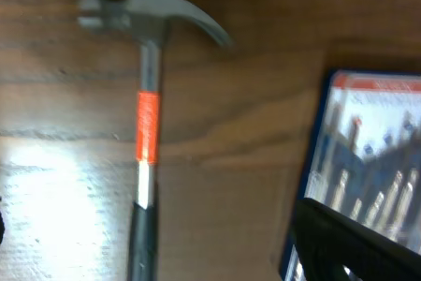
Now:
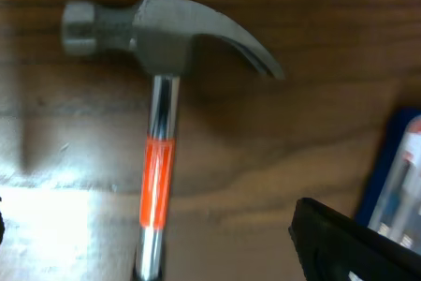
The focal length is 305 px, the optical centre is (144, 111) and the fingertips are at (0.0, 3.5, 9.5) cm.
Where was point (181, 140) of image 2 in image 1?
[165, 98]
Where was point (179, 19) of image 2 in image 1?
[157, 5]
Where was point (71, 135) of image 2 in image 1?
[84, 96]
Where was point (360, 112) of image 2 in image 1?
[299, 74]
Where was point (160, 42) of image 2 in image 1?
[145, 22]
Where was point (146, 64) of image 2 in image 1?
[136, 38]
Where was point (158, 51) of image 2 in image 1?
[144, 28]
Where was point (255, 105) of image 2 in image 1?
[218, 69]
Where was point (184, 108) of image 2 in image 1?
[166, 72]
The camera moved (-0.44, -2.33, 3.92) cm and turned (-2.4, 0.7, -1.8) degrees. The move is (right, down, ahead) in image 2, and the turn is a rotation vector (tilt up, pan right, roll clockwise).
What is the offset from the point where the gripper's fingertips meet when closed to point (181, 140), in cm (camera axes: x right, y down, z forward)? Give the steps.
In image 1: (165, 98)
Lens distortion: small
Without the rotation = (165, 98) rotated by (2.4, -0.7, 1.8) degrees = (162, 86)
Parallax in y = 86 - 140 = -54 px
Pixels from centre = 86 - 111 = -25 px
Depth = (focal length * move down - pixels from centre * move ahead) / parallax = (305 * (-2.33) - (-25) * 3.92) / (-54) = (-710.65 - (-98)) / (-54) = -612.65 / (-54) = 11.3 cm
Right of the camera = (x - centre x) * depth / focal length = (181 - 144) * 11.3 / 305 = 1.4 cm
Down from the camera = (y - centre y) * depth / focal length = (140 - 111) * 11.3 / 305 = 1.1 cm
Offset = (right, down, depth) - fingertips = (1.4, 1.1, 11.3) - (0.0, 3.5, 9.5) = (1.4, -2.4, 1.8) cm
Between the fingers? no
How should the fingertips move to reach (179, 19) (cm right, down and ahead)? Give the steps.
In image 1: (157, 5)
Lens distortion: small
Without the rotation = (157, 5) rotated by (2.4, -0.7, 1.8) degrees = (157, -9)
Parallax in y = -9 - 19 = -28 px
Pixels from centre = -9 - 111 = -120 px
Depth = (focal length * move down - pixels from centre * move ahead) / parallax = (305 * (-2.33) - (-120) * 3.92) / (-28) = (-710.65 - (-470.4)) / (-28) = -240.25 / (-28) = 8.6 cm
Right of the camera = (x - centre x) * depth / focal length = (179 - 144) * 8.6 / 305 = 1.0 cm
Down from the camera = (y - centre y) * depth / focal length = (19 - 111) * 8.6 / 305 = -2.6 cm
Offset = (right, down, depth) - fingertips = (1.0, -2.6, 8.6) - (0.0, 3.5, 9.5) = (1.0, -6.1, -0.9) cm
Between the fingers? no
